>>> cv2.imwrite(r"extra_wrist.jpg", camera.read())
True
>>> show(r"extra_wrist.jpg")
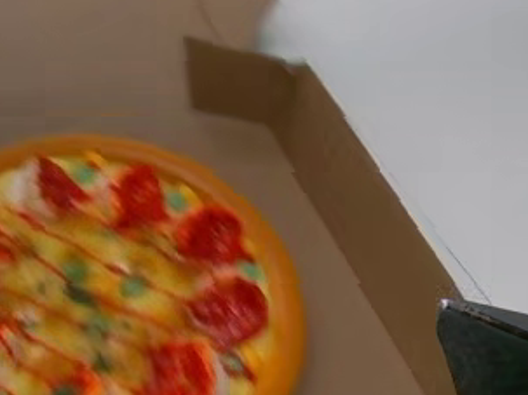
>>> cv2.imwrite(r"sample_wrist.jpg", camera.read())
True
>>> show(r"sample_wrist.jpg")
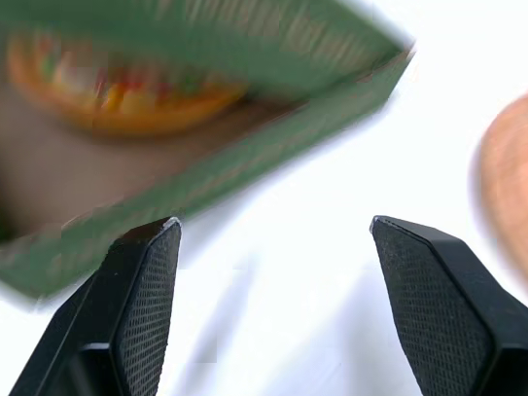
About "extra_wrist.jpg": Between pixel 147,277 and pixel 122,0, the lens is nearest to pixel 147,277.
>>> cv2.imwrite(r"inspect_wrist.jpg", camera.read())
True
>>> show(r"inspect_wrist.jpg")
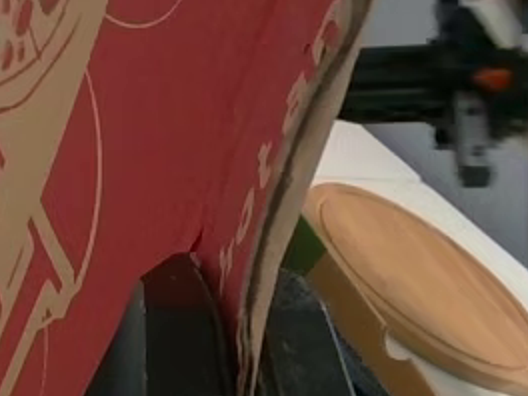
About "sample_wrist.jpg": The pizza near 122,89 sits nineteen centimetres from the camera.
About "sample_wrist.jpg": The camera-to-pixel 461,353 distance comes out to six centimetres.
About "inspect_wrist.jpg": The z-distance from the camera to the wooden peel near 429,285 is fifty-six centimetres.
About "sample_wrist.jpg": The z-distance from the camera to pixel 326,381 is fifteen centimetres.
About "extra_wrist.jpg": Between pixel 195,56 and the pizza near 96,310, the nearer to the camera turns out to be the pizza near 96,310.
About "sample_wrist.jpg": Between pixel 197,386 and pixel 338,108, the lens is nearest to pixel 197,386.
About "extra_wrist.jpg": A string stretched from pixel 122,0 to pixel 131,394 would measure twenty-six centimetres.
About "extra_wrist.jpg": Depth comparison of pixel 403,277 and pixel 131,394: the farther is pixel 403,277.
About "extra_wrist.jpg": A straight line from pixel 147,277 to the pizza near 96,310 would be three centimetres long.
